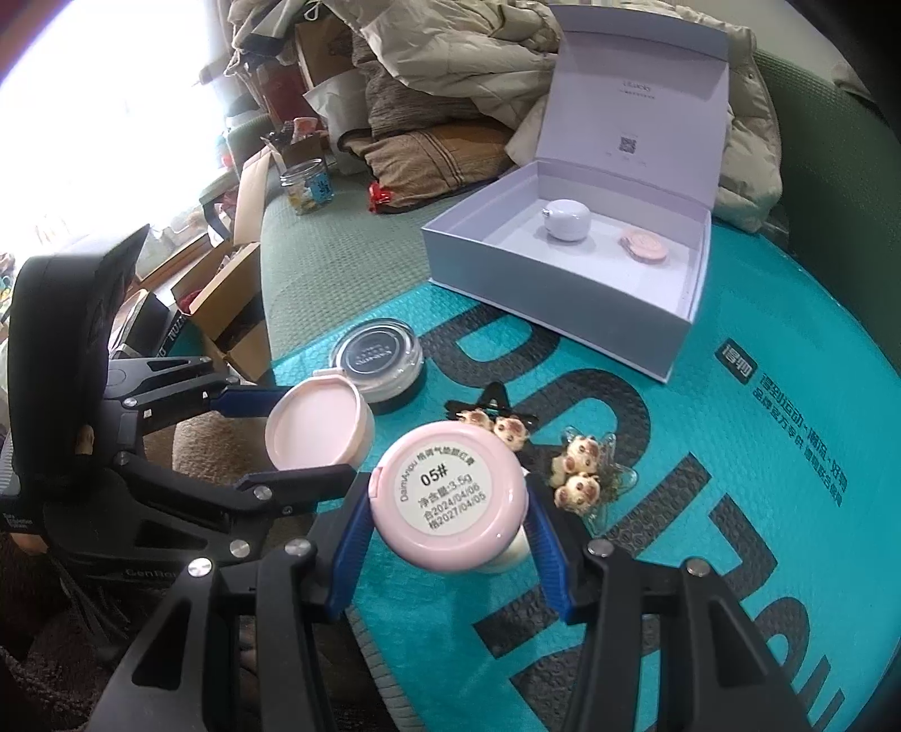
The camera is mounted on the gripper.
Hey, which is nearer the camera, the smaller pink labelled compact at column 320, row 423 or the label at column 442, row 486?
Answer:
the label
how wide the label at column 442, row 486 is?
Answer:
2.7 centimetres
